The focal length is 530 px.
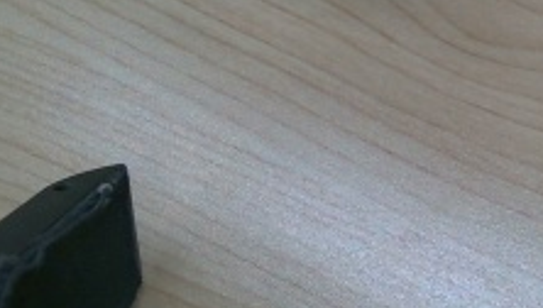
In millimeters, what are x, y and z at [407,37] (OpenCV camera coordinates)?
(31, -27, 119)

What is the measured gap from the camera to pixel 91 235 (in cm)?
7.7

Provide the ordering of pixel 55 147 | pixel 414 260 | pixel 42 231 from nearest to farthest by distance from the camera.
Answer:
pixel 42 231 → pixel 414 260 → pixel 55 147

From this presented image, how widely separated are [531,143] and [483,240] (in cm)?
2.4

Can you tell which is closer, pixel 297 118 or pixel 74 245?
pixel 74 245

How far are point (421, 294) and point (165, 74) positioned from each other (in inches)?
2.86

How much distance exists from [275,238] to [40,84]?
65 mm

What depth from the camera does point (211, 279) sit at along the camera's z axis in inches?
3.97

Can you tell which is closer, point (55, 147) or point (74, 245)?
point (74, 245)

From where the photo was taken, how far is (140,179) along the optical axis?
0.112 meters

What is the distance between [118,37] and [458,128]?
80 millimetres

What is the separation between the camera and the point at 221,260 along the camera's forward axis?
102 mm

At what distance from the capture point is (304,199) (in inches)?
4.14

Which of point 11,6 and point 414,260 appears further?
point 11,6

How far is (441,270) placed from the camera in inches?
3.75

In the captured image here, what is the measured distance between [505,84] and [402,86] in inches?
0.89

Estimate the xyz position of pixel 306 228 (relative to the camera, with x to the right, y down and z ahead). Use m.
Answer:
(0.007, 0.014, 0.102)

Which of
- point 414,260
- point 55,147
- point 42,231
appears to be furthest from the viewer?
point 55,147

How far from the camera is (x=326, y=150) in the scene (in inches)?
4.30

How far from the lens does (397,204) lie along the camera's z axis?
0.334 ft

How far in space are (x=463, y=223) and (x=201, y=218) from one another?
5.1cm

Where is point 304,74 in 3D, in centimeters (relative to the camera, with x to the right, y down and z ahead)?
(0.8, -1.8, 11.8)

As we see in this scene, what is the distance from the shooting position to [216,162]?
0.112 meters
